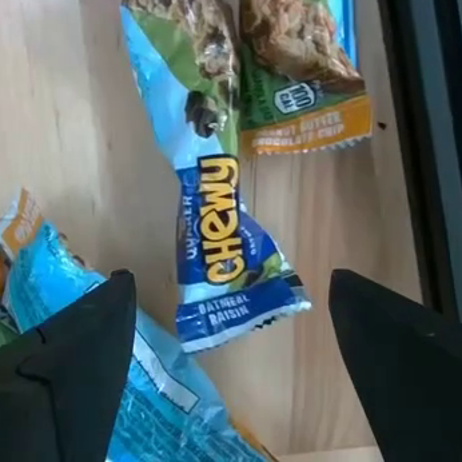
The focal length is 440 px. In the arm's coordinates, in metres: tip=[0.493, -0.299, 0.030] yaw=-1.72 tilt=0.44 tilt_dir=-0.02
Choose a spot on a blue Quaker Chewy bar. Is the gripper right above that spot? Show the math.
Blue Quaker Chewy bar: at (241, 286)
Going straight down, the gripper lands at: (242, 288)
Gap right in the image ≈ -0.001 m
Gap up in the image ≈ 0.000 m
Image right, in the arm's axes = (cos(yaw), sin(yaw)) = (cos(-1.72), sin(-1.72)) = (-0.149, -0.989)
Image up, in the arm's axes = (-sin(yaw), cos(yaw)) = (0.989, -0.149)
Move = gap right × image right + gap up × image up = -0.001 × (-0.149, -0.989) + 0.000 × (0.989, -0.149) = (0.000, 0.001) m
New position = tip + move = (0.493, -0.299) + (0.000, 0.001) = (0.493, -0.298) m
Length of the move = √(0.000² + 0.001²) = 0.001 m
Lined up (within 0.02 m)? 0.001 < 0.02, so yes
